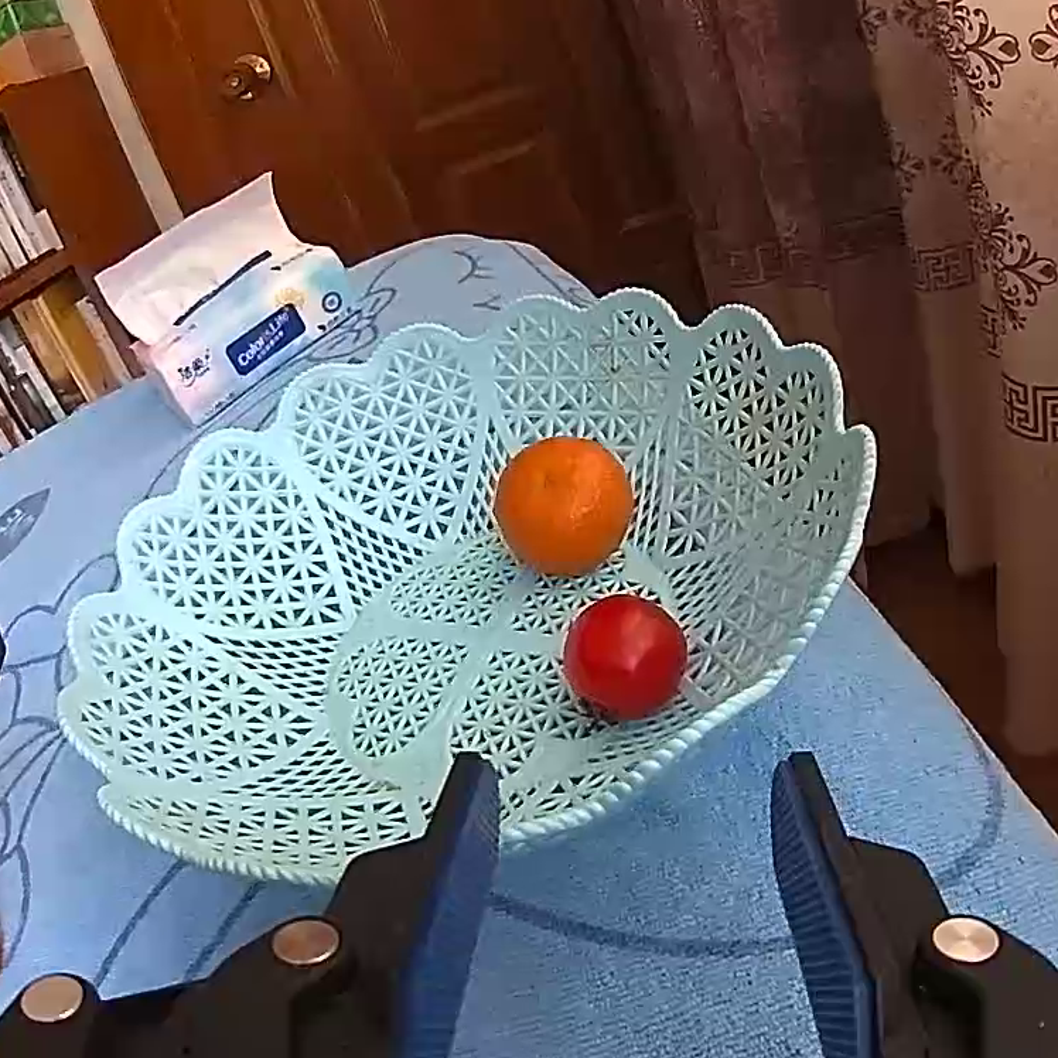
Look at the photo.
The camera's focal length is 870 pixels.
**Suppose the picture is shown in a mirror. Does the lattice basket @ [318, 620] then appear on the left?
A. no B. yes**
A

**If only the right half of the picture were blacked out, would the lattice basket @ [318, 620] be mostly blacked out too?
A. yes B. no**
B

